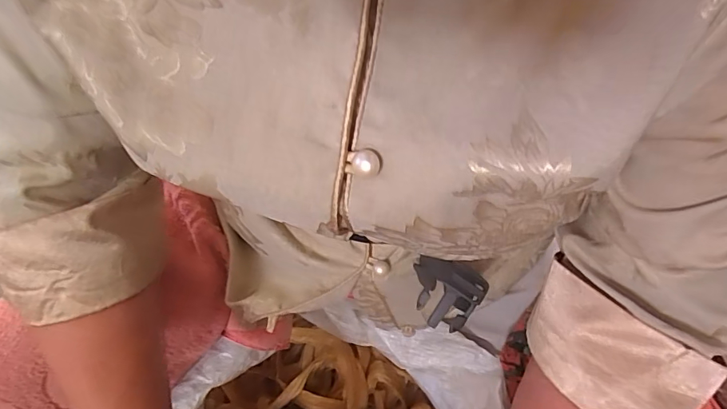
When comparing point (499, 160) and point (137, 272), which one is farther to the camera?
point (137, 272)

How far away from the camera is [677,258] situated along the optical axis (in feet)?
0.755

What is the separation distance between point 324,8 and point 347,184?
0.070 metres

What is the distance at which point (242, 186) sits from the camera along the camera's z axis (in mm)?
204

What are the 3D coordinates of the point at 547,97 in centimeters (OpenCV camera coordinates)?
(6.9, -4.0, 17.5)

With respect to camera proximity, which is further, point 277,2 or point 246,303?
point 246,303

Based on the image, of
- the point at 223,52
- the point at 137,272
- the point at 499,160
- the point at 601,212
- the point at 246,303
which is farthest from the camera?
the point at 246,303

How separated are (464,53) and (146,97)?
137mm

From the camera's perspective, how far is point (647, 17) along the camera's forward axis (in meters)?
0.152

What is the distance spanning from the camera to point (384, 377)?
1.592 ft

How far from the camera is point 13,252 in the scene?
0.260 m

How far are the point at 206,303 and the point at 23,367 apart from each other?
129 mm

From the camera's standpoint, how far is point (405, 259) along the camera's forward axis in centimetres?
33.6

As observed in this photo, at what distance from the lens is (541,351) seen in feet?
0.966

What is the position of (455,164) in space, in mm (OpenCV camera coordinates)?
(36, -15, 181)

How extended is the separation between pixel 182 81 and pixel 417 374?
1.151 feet

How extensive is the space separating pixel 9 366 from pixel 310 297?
21.1 centimetres

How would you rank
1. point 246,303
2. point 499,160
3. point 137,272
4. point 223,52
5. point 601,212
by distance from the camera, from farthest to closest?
point 246,303, point 137,272, point 601,212, point 223,52, point 499,160

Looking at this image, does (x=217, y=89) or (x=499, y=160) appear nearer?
(x=499, y=160)

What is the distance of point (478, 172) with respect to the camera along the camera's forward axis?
0.180 metres

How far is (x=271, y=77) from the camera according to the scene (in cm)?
19.9

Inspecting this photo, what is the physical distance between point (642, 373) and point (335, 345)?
32.3 cm

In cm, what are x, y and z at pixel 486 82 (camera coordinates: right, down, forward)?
(4.8, -4.8, 18.1)
